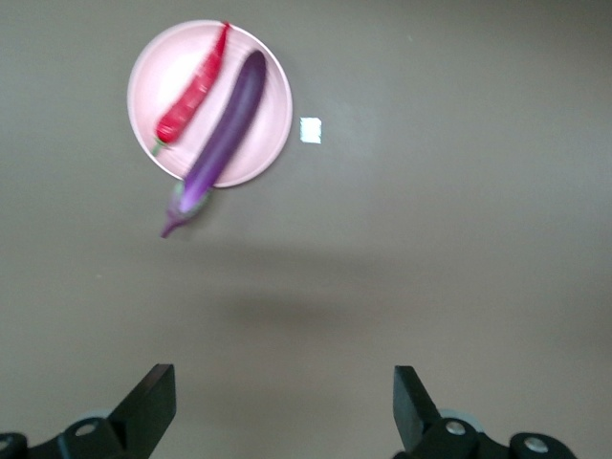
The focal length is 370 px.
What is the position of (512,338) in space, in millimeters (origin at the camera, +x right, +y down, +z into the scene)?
(297, 153, 538)

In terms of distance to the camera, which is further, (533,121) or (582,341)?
(582,341)

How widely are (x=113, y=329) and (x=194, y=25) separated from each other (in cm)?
41.4

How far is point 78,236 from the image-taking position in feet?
1.621

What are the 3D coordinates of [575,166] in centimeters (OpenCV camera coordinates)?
(36.9, -9.3, 50.9)

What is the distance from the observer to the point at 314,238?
0.508 meters

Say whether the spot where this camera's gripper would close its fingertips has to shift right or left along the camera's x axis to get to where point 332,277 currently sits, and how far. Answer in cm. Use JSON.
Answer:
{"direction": "right", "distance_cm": 4.3}

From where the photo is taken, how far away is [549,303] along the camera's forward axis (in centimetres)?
53.3

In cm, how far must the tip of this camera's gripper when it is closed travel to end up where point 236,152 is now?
34.9

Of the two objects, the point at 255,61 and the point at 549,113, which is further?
the point at 549,113

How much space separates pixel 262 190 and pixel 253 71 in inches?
5.82

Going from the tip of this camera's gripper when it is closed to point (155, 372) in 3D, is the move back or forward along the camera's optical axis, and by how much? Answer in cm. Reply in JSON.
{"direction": "back", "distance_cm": 2.4}

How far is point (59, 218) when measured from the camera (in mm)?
490

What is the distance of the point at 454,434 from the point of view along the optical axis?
0.101 meters

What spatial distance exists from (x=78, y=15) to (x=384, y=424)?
69.1cm

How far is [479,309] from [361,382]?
0.655ft

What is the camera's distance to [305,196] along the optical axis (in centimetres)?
50.0

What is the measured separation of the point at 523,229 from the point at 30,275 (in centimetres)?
68.3

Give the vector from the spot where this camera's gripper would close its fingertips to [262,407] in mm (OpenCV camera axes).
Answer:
(-57, 191, 373)

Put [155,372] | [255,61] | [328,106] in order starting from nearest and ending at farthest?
[155,372], [255,61], [328,106]

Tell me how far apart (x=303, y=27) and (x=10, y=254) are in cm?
49.1

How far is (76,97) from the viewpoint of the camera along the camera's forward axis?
471 mm

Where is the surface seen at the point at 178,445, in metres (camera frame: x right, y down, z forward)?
(-0.192, 0.311, 0.540)

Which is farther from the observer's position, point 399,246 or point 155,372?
point 399,246

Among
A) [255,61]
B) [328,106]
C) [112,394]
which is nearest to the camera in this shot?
[255,61]

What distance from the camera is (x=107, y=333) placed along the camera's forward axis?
0.513 metres

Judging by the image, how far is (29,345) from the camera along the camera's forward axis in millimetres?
511
